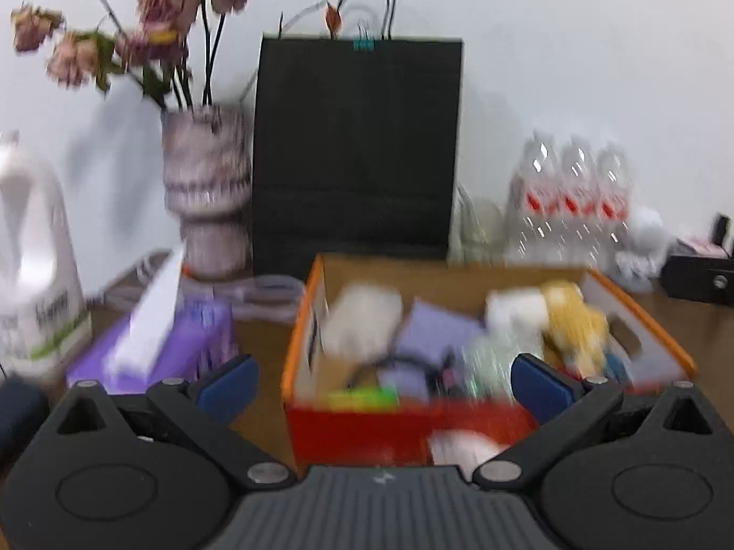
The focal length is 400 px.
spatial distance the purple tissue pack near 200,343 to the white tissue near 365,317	16.7 cm.
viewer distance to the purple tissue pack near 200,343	27.6 cm.
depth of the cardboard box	23.7 cm.
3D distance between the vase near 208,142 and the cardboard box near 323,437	39.2 cm.
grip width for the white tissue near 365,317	6.8 cm.
